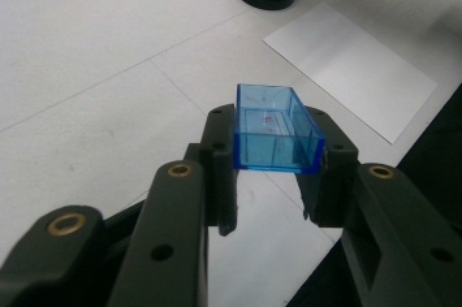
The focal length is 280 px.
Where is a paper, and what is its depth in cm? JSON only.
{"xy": [379, 86], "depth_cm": 26.3}
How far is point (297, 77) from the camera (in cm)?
24.9
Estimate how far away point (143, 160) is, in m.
0.19
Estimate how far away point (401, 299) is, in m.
0.06
